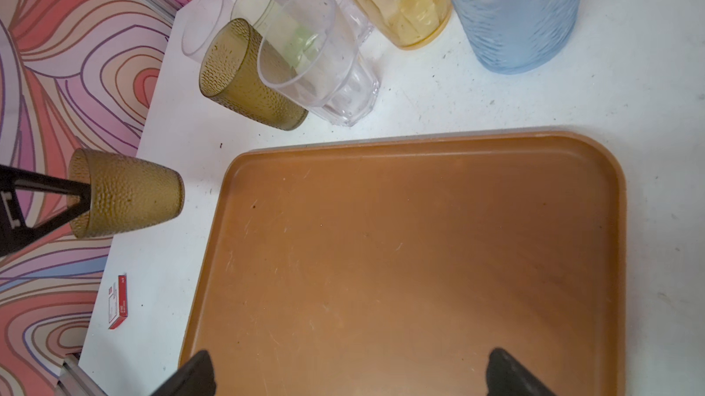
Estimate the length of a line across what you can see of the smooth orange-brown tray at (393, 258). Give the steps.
Actual size ≈ 38.8 cm
Opposite edges: (195, 296), (623, 296)
Size in pixels = 623 - 195 = 428 px
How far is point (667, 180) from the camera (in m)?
0.160
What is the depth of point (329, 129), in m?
0.317
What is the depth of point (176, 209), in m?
0.305
